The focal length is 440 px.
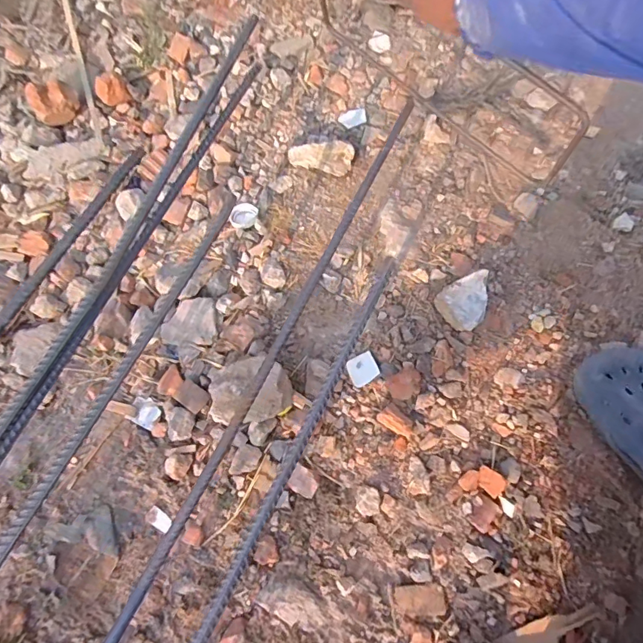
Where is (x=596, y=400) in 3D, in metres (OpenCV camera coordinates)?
(0.299, 0.086, 0.481)

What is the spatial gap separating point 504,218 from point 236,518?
0.518m

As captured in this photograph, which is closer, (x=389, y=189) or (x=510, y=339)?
(x=510, y=339)

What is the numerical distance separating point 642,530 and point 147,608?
532 mm

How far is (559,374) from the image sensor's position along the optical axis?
20.93 inches

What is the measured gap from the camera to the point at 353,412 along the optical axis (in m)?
0.540

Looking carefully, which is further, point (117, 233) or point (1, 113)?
point (1, 113)

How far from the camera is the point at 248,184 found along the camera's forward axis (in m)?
0.650

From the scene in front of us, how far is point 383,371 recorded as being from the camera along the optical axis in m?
0.542

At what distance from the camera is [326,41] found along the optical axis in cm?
71.2

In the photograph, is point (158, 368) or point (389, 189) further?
point (389, 189)

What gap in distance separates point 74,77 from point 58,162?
167 mm

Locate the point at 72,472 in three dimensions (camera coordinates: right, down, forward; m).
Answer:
(-0.301, 0.183, 0.535)

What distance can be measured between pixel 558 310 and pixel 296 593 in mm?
454

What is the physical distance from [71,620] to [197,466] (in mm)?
205

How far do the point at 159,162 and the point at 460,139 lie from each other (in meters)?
0.445

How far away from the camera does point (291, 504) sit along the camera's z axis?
507 millimetres

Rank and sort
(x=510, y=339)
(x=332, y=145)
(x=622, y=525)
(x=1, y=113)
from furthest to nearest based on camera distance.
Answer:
(x=1, y=113) > (x=332, y=145) > (x=510, y=339) > (x=622, y=525)

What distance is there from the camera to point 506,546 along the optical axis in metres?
0.473

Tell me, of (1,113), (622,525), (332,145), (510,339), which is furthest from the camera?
(1,113)

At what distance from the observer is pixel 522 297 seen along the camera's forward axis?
575 mm

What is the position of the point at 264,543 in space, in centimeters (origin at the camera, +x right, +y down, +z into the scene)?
(-6.4, 24.7, 49.2)

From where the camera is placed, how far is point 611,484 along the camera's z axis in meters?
0.474
